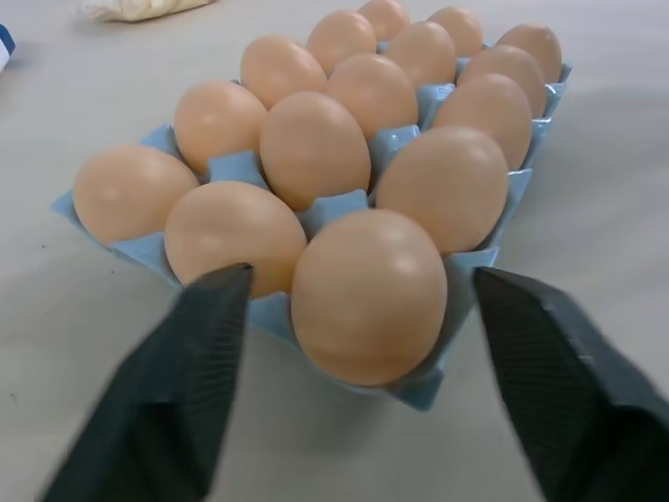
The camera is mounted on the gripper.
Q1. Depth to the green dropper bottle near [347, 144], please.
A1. Not in the image

Q2. Compute the depth of the light blue egg carton near [237, 168] in camera coordinates.
A2. Approximately 15.7 cm

Q3. Point to any corner egg, then give the depth in centimeters.
A3. [368, 296], 9.2 cm

